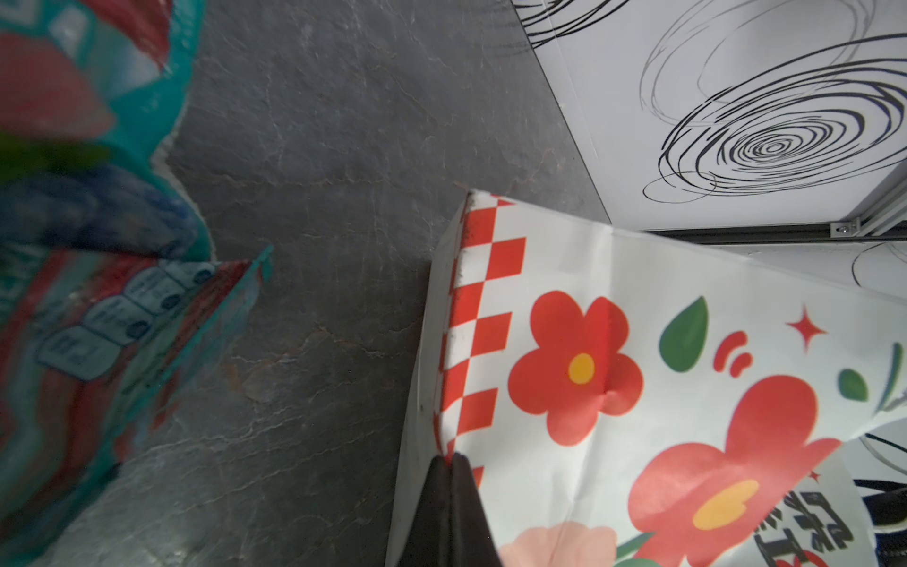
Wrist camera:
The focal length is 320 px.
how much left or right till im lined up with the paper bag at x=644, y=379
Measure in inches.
Right by 2.5 inches.
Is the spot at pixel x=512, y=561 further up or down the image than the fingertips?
Down.
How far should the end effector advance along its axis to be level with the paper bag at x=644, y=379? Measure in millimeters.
~19 millimeters.
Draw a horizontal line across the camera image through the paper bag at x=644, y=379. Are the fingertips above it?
No.
